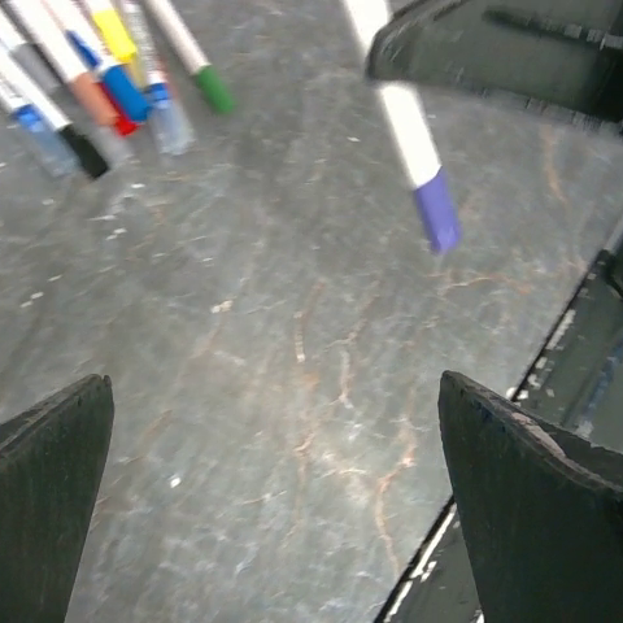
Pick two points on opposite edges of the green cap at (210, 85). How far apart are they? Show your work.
Real size ≈ 3.1 cm
Endpoints: (201, 71), (229, 112)
Size in the image = √((229 - 201)² + (112 - 71)²) = 50 px
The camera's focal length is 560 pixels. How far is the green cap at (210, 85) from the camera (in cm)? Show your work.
Depth = focal length × real size / size in the image = 560 × 3.1 / 50 = 34.7 cm
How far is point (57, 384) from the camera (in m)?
0.310
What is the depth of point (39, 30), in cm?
31.9
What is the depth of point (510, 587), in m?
0.101
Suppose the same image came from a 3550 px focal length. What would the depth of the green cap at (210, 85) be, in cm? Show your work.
Depth = focal length × real size / size in the image = 3550 × 3.1 / 50 = 220.1 cm
